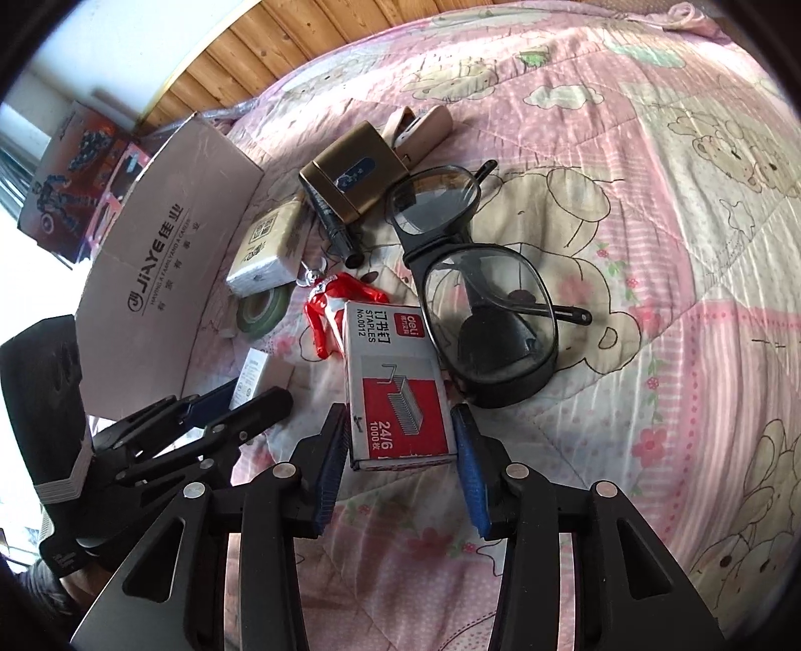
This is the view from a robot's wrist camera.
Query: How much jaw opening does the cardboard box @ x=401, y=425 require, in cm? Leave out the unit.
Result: 3.7
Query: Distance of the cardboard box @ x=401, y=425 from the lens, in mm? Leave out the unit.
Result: 108
